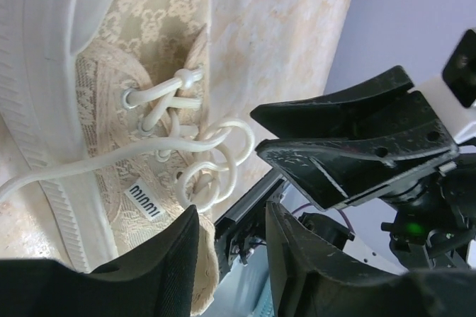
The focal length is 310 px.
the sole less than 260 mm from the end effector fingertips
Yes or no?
Yes
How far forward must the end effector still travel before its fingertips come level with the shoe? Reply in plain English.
Still 12 mm.
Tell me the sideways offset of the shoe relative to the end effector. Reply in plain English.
Roughly 51 mm to the left.
